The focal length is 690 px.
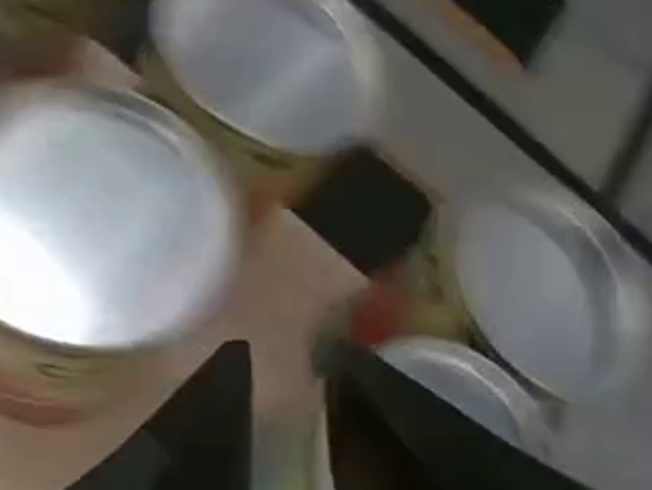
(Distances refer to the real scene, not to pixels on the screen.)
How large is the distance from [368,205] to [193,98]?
1.381 metres

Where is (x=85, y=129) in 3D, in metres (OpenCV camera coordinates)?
(-0.061, -0.029, 0.167)

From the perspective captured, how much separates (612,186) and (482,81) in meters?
0.460

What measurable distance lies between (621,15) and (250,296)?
7.594ft

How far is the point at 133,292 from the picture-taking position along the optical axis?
0.522 feet

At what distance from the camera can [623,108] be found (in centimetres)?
216.5

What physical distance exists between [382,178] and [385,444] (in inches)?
60.79

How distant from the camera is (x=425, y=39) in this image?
6.258ft

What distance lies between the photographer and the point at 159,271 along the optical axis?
16.3 cm

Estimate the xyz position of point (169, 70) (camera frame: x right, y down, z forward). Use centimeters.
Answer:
(-4.3, -4.7, 18.2)

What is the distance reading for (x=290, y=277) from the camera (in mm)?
452

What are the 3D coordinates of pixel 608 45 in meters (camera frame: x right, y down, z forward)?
(0.861, -0.618, 2.271)

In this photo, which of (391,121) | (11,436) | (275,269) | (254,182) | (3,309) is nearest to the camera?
(3,309)

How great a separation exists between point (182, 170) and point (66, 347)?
2.14 inches

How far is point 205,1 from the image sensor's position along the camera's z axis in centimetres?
19.6

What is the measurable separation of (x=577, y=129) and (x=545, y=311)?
77.28 inches

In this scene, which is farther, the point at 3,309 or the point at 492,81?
the point at 492,81

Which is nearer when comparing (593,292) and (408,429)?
(408,429)

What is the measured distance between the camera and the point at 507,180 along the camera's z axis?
1817 mm

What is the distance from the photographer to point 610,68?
2.228 meters

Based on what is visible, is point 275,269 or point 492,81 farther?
point 492,81

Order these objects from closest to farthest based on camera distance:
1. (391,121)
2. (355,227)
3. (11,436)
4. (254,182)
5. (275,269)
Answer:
1. (254,182)
2. (11,436)
3. (275,269)
4. (355,227)
5. (391,121)

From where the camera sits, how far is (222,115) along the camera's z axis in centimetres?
18.1
